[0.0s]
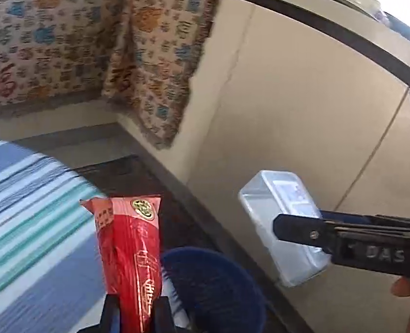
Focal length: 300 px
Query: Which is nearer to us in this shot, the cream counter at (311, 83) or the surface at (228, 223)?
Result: the cream counter at (311, 83)
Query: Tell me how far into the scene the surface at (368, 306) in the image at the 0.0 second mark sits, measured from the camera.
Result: approximately 58.3 cm
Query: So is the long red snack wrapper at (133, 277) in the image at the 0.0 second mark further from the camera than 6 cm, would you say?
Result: yes
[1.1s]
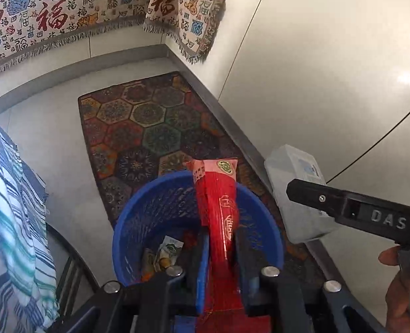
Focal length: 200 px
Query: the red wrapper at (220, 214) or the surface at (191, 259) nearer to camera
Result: the surface at (191, 259)
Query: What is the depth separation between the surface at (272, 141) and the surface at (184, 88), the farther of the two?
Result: approximately 31.3 cm
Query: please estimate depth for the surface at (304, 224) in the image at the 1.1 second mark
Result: approximately 14.9 cm
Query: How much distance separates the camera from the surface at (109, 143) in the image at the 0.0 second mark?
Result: approximately 126.4 cm
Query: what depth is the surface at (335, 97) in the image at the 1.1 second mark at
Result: approximately 32.4 cm
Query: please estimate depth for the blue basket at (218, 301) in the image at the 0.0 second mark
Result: approximately 63.3 cm
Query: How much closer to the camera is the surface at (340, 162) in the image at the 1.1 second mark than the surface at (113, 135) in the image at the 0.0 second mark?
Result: 89.6 cm
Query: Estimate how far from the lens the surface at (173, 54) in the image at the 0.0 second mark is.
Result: approximately 85.3 cm
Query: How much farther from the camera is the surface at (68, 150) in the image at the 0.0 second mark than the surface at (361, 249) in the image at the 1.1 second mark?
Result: 77.4 cm
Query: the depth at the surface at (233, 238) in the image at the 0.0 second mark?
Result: approximately 89.1 cm
